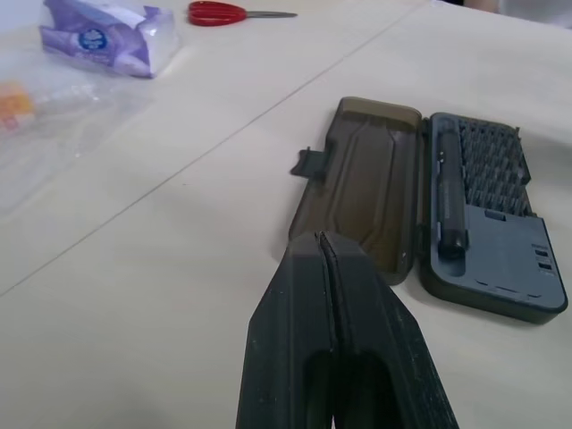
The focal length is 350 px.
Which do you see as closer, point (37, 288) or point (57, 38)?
point (37, 288)

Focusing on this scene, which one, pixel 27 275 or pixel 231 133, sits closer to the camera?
pixel 27 275

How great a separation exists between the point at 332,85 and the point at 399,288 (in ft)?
0.841

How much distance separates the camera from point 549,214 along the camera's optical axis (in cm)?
26.2

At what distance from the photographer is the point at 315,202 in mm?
253

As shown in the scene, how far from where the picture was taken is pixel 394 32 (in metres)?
0.505

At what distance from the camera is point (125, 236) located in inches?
9.12

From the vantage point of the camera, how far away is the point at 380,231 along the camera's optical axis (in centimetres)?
23.6

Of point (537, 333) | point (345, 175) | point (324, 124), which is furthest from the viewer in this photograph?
point (324, 124)

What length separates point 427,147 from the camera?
0.304 meters

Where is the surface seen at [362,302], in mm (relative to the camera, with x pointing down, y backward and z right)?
(15, -63, 14)

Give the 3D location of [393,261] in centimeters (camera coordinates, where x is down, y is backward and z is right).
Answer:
(2.8, -22.0, 6.7)

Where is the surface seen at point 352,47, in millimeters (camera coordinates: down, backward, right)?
(-222, -462, 87)

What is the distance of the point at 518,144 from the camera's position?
300 mm

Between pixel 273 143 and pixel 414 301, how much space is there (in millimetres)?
175

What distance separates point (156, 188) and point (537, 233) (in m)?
0.268

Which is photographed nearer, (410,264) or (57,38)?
(410,264)

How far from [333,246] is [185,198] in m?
0.200

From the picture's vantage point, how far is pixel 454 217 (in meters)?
0.233

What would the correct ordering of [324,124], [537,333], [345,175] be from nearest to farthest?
1. [537,333]
2. [345,175]
3. [324,124]

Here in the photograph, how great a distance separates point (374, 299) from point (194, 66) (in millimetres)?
409

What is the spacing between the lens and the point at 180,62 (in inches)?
16.29

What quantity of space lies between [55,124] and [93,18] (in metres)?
0.136
